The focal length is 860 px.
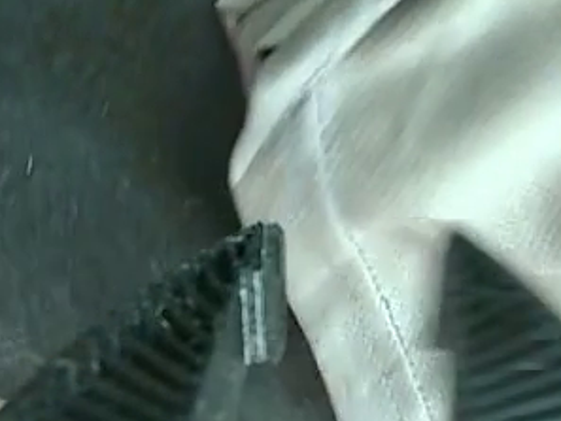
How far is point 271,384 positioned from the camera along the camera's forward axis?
0.630ft

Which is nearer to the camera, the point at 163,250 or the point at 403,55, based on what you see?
the point at 403,55

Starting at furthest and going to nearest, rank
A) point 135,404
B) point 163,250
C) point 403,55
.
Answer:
point 163,250, point 403,55, point 135,404

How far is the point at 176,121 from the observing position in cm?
16.1

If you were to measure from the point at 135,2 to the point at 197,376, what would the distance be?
0.075m

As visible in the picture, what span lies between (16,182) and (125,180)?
0.021 metres

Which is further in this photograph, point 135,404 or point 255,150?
point 255,150

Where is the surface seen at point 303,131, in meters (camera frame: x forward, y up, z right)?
(0.147, 0.014, 0.004)

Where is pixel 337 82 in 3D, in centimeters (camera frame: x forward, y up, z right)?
(14.5, 2.2, 1.0)

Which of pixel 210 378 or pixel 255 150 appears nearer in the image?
pixel 210 378

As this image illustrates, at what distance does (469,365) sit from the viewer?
0.100 metres

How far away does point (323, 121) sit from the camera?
0.147 metres

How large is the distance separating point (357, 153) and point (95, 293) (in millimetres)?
68

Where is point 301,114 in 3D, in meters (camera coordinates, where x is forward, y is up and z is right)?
(0.146, 0.016, 0.004)

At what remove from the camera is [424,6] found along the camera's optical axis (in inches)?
5.64

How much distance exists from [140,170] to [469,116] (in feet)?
0.209

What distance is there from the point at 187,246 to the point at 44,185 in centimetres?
3.0

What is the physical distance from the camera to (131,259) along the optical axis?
178 mm

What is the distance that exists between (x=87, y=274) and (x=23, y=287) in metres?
0.014

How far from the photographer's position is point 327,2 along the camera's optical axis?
143 mm

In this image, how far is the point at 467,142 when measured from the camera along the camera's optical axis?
0.146 meters

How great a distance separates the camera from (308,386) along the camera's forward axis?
191 mm

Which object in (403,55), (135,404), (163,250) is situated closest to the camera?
(135,404)
